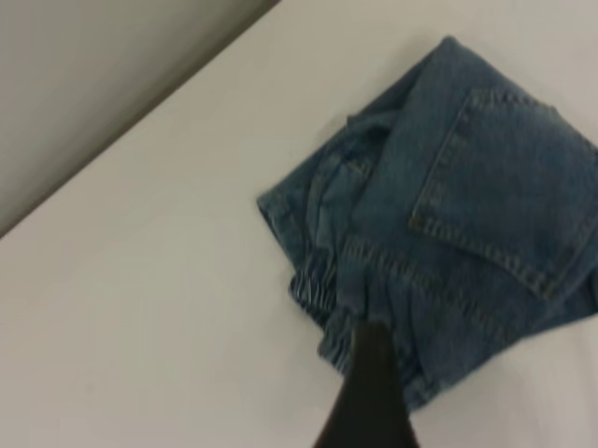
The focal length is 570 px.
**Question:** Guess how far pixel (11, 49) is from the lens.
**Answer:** The distance between the camera and pixel (11, 49) comes out to 39.5 cm.

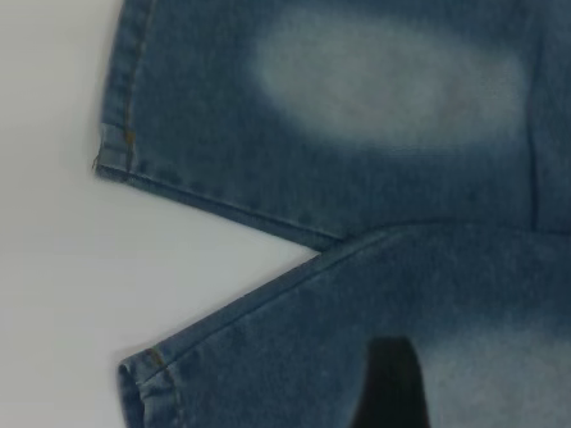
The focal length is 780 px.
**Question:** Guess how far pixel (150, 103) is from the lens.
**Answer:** The distance between the camera and pixel (150, 103) comes out to 33.5 cm.

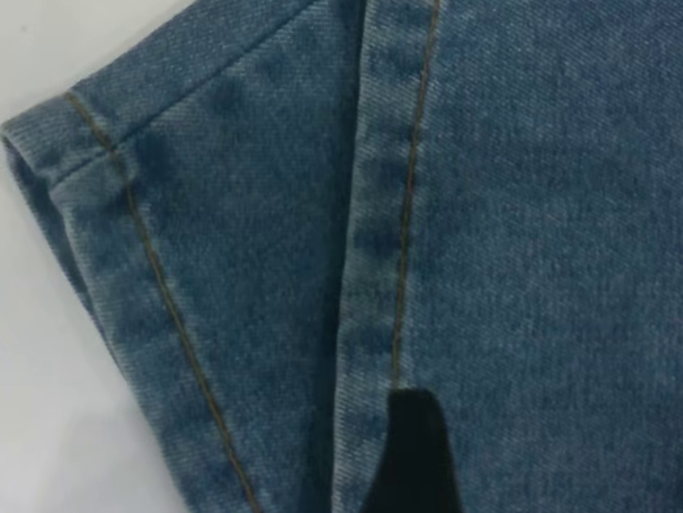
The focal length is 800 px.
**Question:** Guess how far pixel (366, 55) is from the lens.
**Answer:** The distance between the camera and pixel (366, 55) comes out to 19.9 cm.

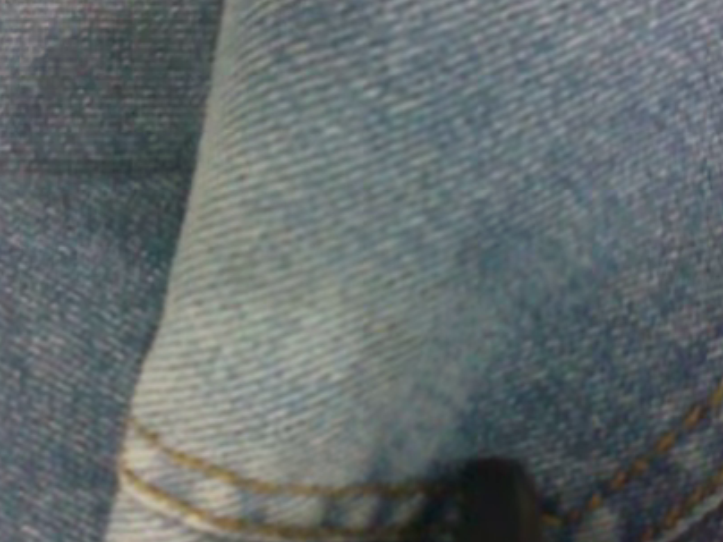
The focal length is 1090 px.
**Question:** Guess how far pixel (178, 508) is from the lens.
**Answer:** The distance between the camera and pixel (178, 508) comes out to 11.2 cm.

